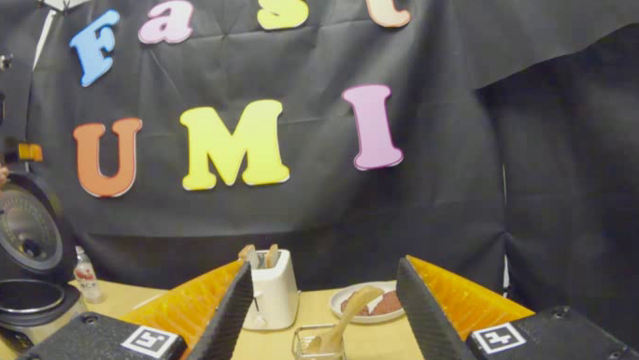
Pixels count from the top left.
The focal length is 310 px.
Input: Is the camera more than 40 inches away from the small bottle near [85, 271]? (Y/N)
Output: N
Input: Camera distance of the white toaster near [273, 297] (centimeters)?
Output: The white toaster near [273, 297] has a depth from the camera of 55.5 centimeters.
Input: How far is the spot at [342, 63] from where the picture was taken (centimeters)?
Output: Measured from the camera, the spot at [342, 63] is 94.6 centimeters away.
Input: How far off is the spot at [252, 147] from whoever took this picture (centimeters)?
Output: Along the camera's viewing axis, the spot at [252, 147] is 93.9 centimeters out.
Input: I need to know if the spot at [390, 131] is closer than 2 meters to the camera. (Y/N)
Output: Y
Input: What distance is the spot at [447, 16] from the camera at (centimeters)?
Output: From the viewpoint of this photo, the spot at [447, 16] is 94.5 centimeters away.
